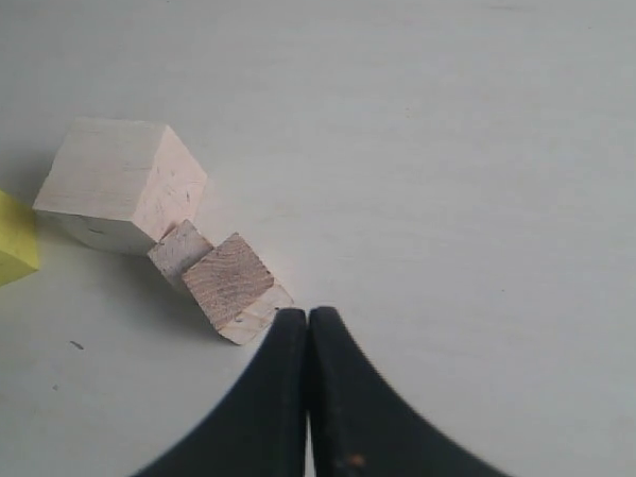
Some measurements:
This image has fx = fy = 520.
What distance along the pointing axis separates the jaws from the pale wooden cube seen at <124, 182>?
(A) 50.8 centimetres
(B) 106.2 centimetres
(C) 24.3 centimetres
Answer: C
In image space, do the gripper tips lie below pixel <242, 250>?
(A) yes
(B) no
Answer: A
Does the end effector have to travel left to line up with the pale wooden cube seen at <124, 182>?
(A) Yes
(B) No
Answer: A
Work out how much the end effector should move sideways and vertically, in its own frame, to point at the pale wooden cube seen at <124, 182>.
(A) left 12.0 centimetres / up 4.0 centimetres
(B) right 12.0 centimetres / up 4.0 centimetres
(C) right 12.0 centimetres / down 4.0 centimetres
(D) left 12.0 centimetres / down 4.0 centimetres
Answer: D
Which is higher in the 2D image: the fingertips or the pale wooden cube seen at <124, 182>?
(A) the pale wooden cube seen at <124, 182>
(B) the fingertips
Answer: A
